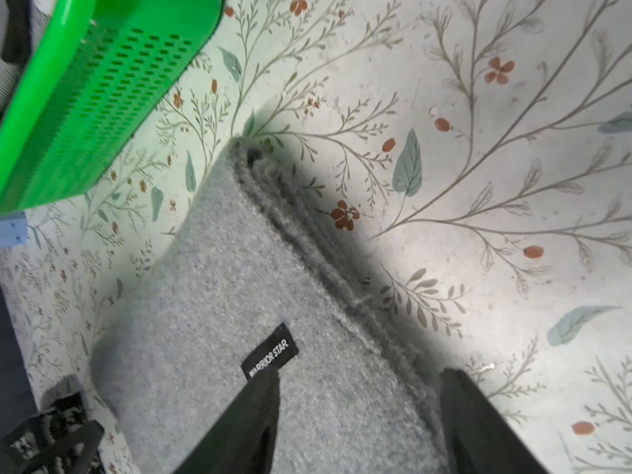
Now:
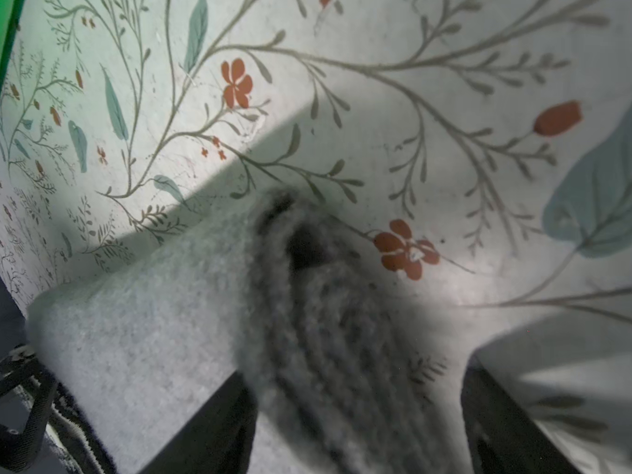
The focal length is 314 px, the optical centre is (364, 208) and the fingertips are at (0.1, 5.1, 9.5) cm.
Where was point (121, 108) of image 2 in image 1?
[195, 173]
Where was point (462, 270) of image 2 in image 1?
[369, 217]
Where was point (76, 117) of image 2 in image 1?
[159, 184]
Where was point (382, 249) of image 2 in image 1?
[335, 218]
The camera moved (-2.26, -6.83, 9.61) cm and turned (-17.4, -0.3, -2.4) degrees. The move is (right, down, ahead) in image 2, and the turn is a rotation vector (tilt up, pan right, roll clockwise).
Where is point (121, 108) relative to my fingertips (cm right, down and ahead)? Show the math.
In image 1: (195, 173)
Lens distortion: small
Corrected for the turn = (195, 173) rotated by (17.4, 0.3, 2.4) degrees = (186, 62)
Shift in x = 186 − 121 = 65 px
Pixels from centre = 186 − 364 = -178 px
Depth = (focal length × move right − pixels from centre × move ahead) / shift = (314 × (-2.26) − (-178) × 9.61) / 65 = (-709.64 − (-1710.58)) / 65 = 1000.94 / 65 = 15.4 cm
Right of the camera ≈ -11.9 cm
Down from the camera ≈ -4.6 cm
Offset = (right, down, depth) − fingertips = (-11.9, -4.6, 15.4) − (0.1, 5.1, 9.5) = (-12.0, -9.7, 5.9) cm
Is that point where the fingertips would close? no
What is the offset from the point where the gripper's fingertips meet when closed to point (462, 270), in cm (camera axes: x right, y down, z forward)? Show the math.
In image 1: (369, 217)
Lens distortion: small
Corrected for the turn = (369, 217) rotated by (17.4, 0.3, 2.4) degrees = (373, 120)
Shift in y = 120 − 270 = -150 px
Pixels from centre = 120 − 208 = -88 px
Depth = (focal length × move down − pixels from centre × move ahead) / shift = (314 × (-6.83) − (-88) × 9.61) / (-150) = (-2144.62 − (-845.68)) / (-150) = -1298.94 / (-150) = 8.7 cm
Right of the camera = (x − centre x) × depth / focal length = (462 − 364) × 8.7 / 314 = 2.7 cm
Down from the camera = (y − centre y) × depth / focal length = (270 − 208) × 8.7 / 314 = 1.7 cm
Offset = (right, down, depth) − fingertips = (2.7, 1.7, 8.7) − (0.1, 5.1, 9.5) = (2.6, -3.4, -0.8) cm
Is that point where the fingertips would close? no
